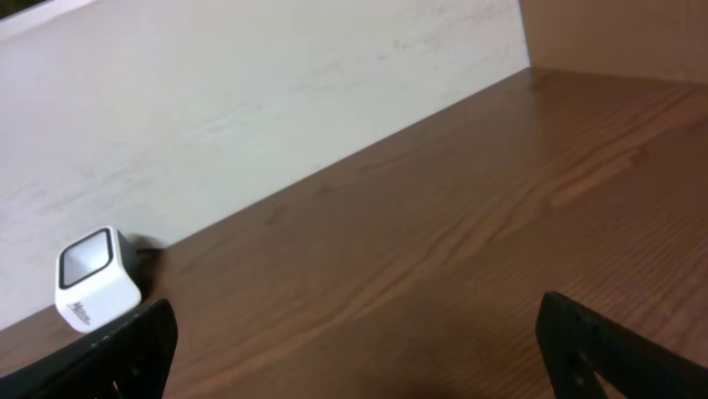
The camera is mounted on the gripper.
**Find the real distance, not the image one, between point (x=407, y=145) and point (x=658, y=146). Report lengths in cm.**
31.5 centimeters.

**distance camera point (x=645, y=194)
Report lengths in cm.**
31.8 centimeters.

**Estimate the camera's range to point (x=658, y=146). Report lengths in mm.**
364 millimeters.

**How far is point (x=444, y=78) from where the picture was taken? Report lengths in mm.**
632 millimeters.

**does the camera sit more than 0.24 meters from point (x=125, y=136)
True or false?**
True.

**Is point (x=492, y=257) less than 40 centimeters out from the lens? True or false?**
True.

